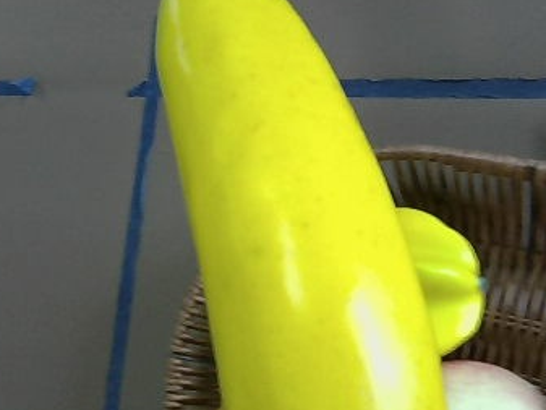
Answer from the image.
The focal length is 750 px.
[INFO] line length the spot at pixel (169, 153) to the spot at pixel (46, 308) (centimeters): 12.4
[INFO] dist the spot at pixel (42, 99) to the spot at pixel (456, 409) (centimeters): 32.7
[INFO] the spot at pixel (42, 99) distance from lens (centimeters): 47.4
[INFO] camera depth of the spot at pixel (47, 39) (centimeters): 47.8
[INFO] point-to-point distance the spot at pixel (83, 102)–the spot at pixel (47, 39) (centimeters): 5.5
